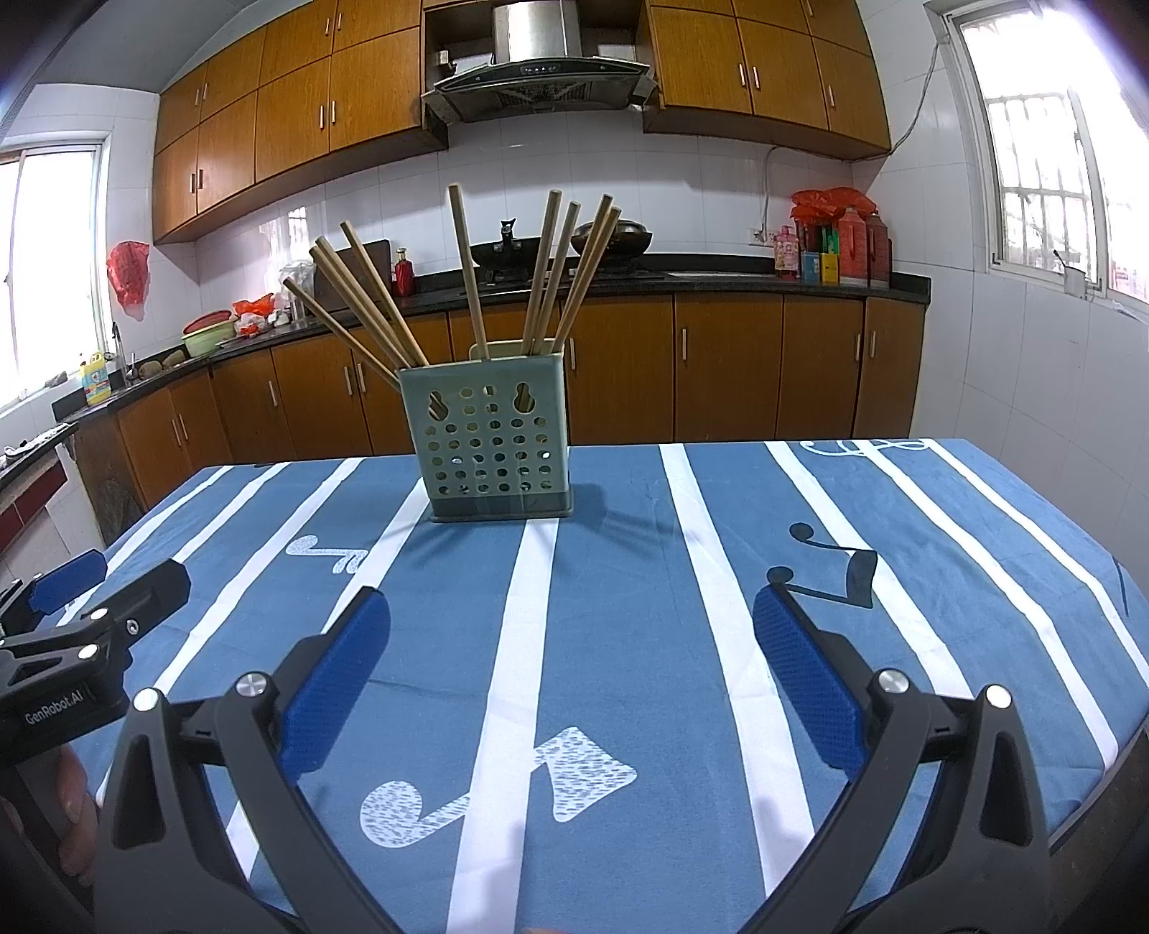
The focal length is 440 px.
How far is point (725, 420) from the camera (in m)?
1.551
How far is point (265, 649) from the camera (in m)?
0.235
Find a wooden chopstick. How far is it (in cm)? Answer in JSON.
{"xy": [532, 310], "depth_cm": 28.7}
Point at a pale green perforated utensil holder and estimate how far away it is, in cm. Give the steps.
Position in the image: (492, 458)
Edges: (411, 437), (565, 426)
Apparent span = sqrt((565 - 411)^2 + (437 - 426)^2) = 154 px
True span ≈ 12.7 cm
Depth = focal length * true span / apparent span = 440 * 12.7 / 154 = 36.3 cm
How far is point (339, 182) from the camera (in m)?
1.568
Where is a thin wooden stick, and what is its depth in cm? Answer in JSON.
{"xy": [404, 335], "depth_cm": 29.7}
